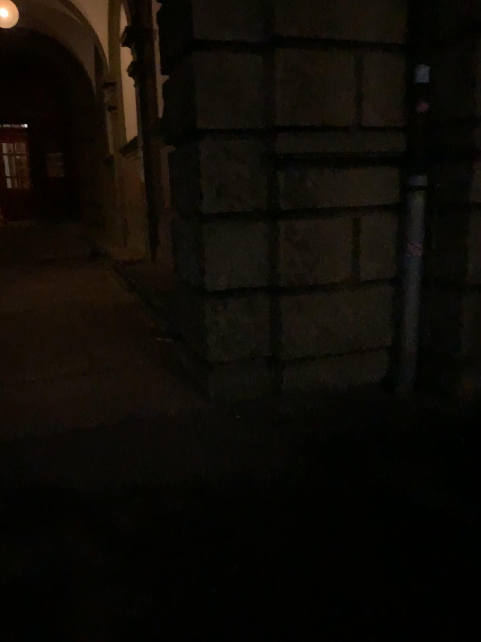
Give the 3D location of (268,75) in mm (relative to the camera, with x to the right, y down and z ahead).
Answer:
(177, -1473, 3307)

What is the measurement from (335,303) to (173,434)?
1410 mm

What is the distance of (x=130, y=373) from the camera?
434cm

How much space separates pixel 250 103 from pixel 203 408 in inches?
79.4

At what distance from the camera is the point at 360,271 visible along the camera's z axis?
3.71m

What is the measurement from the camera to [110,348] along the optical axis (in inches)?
194

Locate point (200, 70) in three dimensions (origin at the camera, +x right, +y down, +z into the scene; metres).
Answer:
(-0.24, -1.48, 3.26)

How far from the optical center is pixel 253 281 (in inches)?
142

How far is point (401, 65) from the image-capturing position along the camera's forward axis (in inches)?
136

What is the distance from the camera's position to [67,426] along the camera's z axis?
3.46 meters

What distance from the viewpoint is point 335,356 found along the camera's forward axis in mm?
3811

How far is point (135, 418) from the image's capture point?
11.6 ft

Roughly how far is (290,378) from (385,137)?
1.75 m

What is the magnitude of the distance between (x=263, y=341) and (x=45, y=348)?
2.27 metres

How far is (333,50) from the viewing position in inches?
131

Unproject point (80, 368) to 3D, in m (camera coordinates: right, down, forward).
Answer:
(-1.32, 0.45, 4.43)
